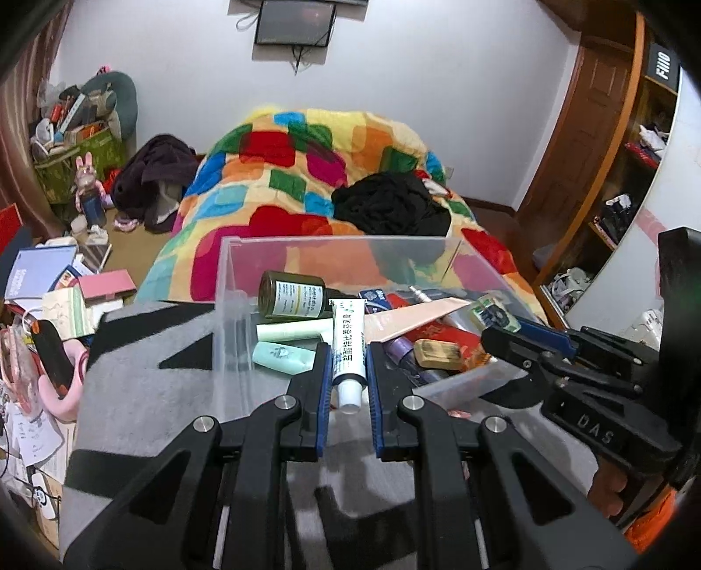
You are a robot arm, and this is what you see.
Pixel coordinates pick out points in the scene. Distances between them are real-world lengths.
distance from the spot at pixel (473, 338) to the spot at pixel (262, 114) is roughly 64.1 in
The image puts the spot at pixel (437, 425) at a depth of 2.6 in.
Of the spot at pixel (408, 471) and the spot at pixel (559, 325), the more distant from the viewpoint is the spot at pixel (559, 325).
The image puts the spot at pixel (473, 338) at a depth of 9.3 in.
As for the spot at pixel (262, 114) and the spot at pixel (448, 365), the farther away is the spot at pixel (262, 114).
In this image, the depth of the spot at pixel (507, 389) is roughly 8.8 in.
